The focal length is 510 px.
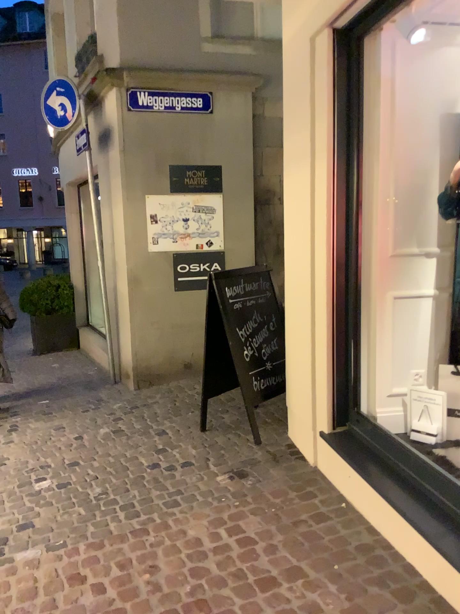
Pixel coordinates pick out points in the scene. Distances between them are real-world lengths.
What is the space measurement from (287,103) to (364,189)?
68 cm

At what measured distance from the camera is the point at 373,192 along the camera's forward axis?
9.08ft

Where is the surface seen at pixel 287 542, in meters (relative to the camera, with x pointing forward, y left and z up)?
(2.35, -0.27, -1.12)

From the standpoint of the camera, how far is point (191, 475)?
3.14 metres

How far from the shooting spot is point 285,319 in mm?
3246

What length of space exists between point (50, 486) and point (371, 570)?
77.8 inches

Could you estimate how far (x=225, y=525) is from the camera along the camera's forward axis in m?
2.55

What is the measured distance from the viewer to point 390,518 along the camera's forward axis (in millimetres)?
2260

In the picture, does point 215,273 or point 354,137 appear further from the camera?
point 215,273

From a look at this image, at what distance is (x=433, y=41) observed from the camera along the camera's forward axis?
2674mm

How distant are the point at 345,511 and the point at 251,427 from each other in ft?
3.45

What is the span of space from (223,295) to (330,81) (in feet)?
5.15

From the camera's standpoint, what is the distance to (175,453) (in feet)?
11.4

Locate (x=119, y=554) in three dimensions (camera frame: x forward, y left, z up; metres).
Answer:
(2.37, 0.51, -1.19)

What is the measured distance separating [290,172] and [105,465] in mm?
2223

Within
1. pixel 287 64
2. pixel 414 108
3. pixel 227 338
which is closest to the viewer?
pixel 414 108

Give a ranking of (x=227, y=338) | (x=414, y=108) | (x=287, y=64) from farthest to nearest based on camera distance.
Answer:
(x=227, y=338), (x=287, y=64), (x=414, y=108)

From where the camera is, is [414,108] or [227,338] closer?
[414,108]

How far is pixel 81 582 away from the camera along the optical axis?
7.17 feet

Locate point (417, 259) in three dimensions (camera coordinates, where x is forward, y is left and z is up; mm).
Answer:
(2838, -1053, 231)

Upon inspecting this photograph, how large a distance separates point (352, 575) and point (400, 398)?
3.53ft

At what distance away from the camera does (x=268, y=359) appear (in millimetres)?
3809

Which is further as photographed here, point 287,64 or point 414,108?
point 287,64
